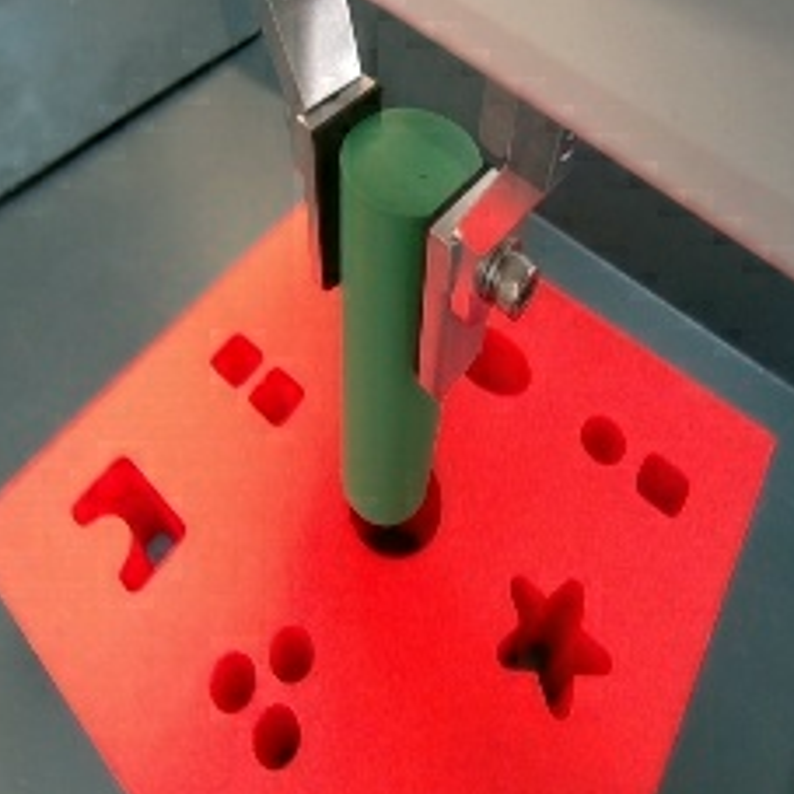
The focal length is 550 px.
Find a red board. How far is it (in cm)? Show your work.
Position in the image: (187, 564)
Edge pixels: (37, 460), (692, 685)
Size in the image = sqrt((692 - 37)**2 + (685 - 460)**2) = 693 px
Real size ~ 24.9 cm
Distance = focal length * real size / size in the image = 550 * 24.9 / 693 = 19.8 cm
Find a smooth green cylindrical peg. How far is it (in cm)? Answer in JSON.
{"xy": [400, 169], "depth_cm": 12.4}
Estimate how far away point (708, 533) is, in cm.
20.2
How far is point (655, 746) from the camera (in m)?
0.169
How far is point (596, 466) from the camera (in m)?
0.216
